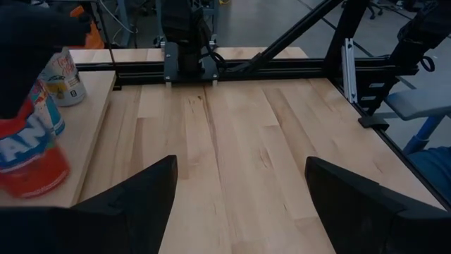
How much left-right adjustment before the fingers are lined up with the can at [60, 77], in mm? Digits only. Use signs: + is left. 273
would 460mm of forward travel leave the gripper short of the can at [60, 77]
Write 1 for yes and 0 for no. 0
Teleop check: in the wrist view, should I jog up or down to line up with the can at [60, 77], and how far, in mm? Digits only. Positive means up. 11
